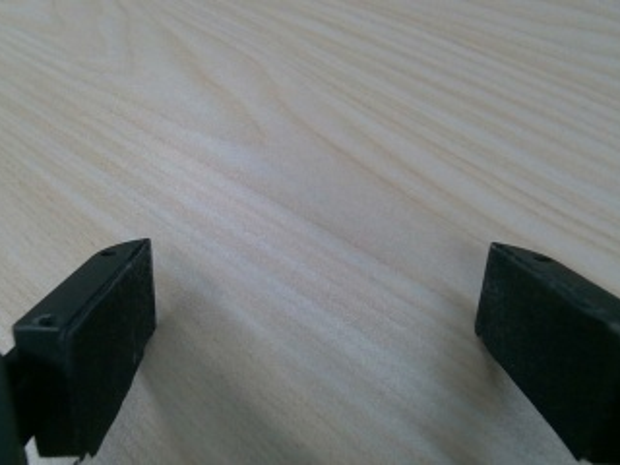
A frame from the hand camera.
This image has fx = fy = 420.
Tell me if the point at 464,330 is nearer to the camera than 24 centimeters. Yes
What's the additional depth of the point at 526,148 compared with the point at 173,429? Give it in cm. Approximately 4.5 centimeters
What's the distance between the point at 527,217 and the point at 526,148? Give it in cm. Approximately 2.6 centimeters
